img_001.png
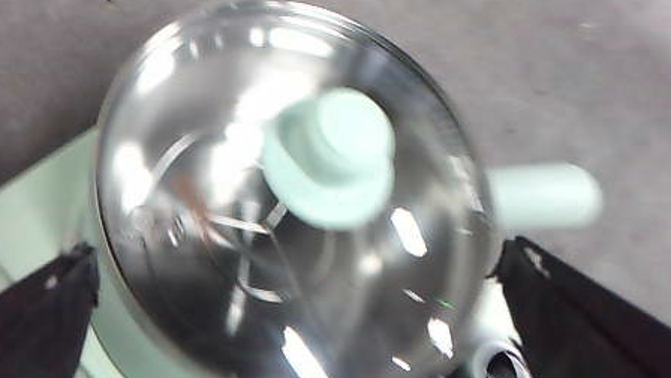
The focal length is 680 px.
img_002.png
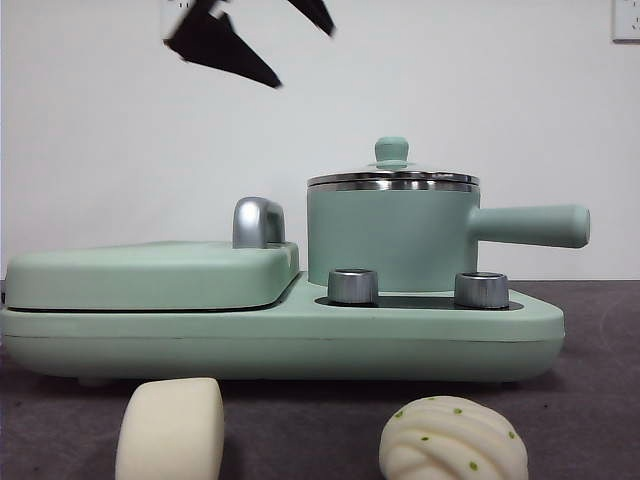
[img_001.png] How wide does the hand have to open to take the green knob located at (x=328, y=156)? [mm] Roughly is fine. 45mm.
